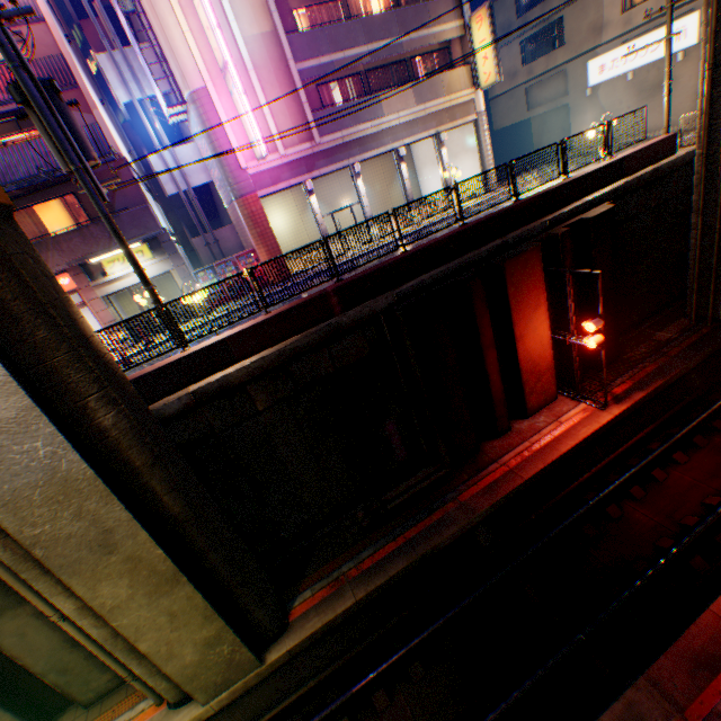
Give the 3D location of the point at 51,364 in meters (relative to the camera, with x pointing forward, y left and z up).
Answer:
(5.81, 4.98, -0.06)

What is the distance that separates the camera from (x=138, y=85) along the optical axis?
18469mm

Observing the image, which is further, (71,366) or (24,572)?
(24,572)

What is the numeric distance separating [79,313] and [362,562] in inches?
366

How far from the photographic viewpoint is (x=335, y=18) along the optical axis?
18484 millimetres

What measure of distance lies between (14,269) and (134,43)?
17.6 meters

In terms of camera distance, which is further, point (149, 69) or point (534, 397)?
point (149, 69)

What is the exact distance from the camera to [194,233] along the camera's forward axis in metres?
26.2

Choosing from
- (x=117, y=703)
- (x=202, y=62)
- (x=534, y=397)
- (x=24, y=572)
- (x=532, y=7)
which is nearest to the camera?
(x=24, y=572)

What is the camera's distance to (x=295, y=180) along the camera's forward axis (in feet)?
60.7

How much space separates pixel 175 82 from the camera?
1656 centimetres

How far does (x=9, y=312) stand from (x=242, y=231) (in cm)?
1634

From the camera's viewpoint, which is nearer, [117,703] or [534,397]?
[117,703]

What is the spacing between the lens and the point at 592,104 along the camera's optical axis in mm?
25000

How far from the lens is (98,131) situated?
14930mm

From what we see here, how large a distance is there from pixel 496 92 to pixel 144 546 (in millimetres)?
39064

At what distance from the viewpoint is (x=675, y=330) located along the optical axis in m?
14.9

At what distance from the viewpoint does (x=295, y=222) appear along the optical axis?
26.2 metres

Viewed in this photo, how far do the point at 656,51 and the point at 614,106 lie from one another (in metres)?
3.31

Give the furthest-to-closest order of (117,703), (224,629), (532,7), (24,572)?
1. (532,7)
2. (117,703)
3. (224,629)
4. (24,572)

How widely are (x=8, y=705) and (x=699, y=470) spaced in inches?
758

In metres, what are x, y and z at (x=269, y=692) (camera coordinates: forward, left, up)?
(9.02, 2.27, -8.30)

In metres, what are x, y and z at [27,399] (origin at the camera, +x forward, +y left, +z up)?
(5.49, 5.07, -0.59)
